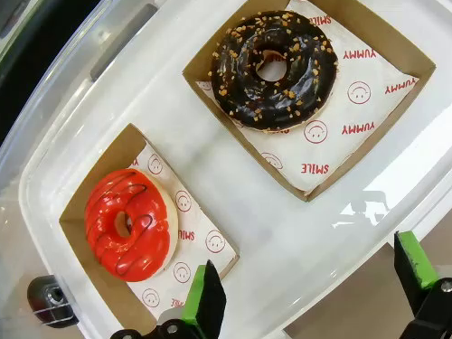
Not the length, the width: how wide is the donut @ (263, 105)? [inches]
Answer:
around 3.6 in
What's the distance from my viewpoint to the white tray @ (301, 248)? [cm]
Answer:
around 23.4 cm
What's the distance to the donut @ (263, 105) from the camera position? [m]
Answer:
around 0.224 m
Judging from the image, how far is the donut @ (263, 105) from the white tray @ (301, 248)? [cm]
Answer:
around 10.8 cm
